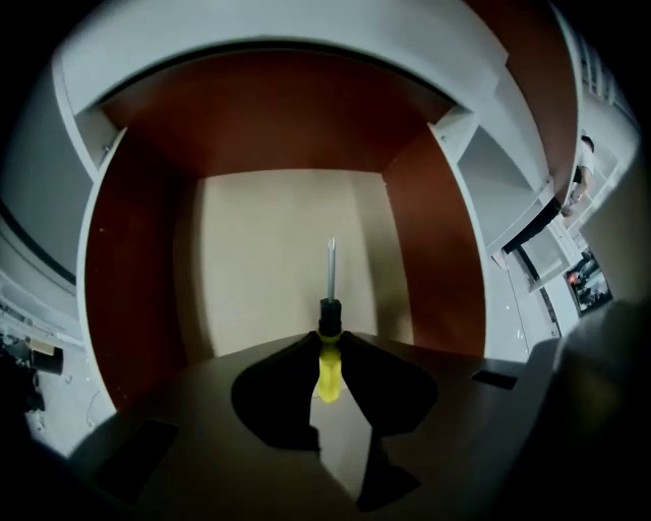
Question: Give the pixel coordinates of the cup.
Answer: Not in view.

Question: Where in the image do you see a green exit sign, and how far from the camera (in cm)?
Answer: Not in the image.

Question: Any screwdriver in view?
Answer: Yes.

